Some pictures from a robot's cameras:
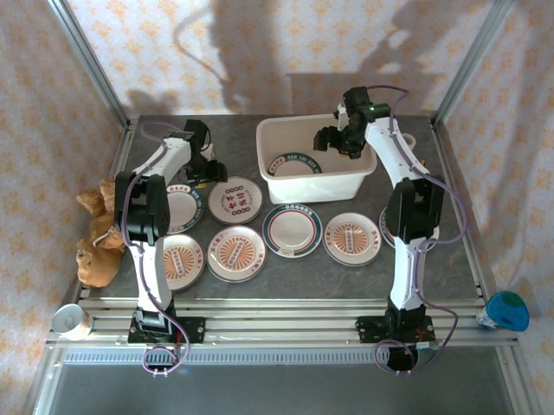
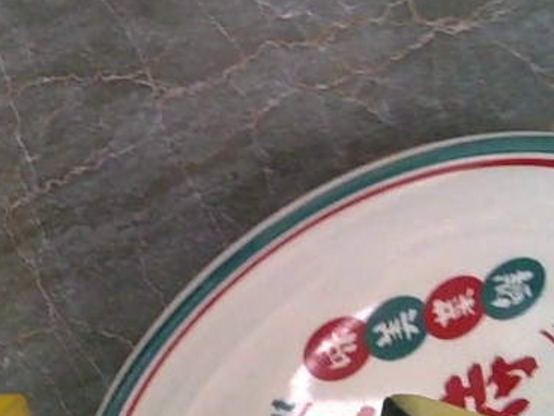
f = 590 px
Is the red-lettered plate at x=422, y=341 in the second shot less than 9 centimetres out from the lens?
No
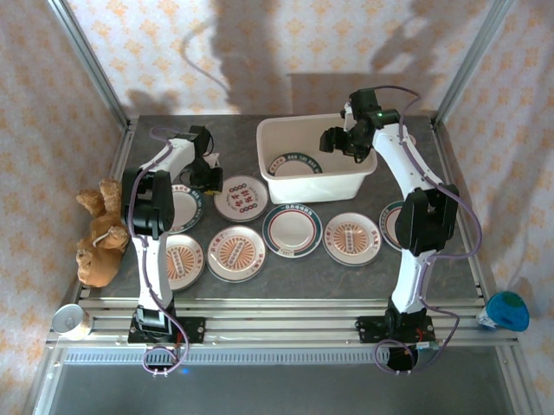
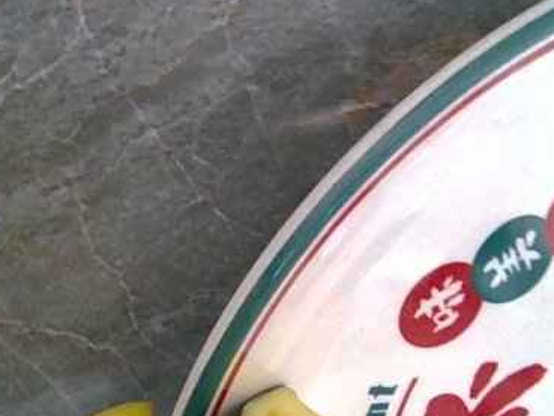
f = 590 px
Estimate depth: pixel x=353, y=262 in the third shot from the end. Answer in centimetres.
Roughly 12.7 centimetres from the viewpoint.
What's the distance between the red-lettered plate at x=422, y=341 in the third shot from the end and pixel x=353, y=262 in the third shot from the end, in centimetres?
Best guess: 3.2 centimetres.
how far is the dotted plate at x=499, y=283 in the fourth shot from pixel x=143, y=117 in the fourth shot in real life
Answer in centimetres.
Just about 6.8 centimetres.
